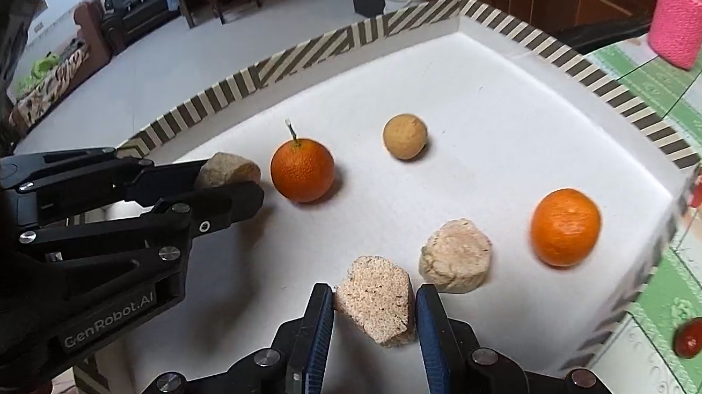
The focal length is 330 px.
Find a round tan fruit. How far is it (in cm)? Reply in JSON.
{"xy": [405, 136], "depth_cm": 16.2}
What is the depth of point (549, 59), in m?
0.193
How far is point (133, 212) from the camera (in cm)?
18.1
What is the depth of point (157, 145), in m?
0.178
